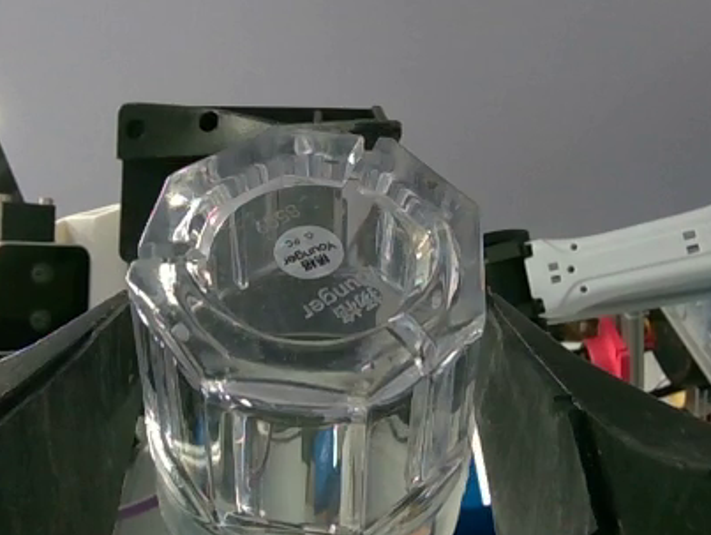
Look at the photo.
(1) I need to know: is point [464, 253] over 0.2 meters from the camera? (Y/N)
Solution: N
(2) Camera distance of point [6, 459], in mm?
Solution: It's about 80 millimeters away.
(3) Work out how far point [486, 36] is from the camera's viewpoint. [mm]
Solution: It's about 710 millimeters away.
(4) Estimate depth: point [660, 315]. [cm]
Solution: About 135.4 centimeters from the camera.
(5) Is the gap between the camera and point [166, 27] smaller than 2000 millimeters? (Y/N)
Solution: Y
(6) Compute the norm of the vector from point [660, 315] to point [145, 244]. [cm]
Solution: roughly 138.1 centimeters
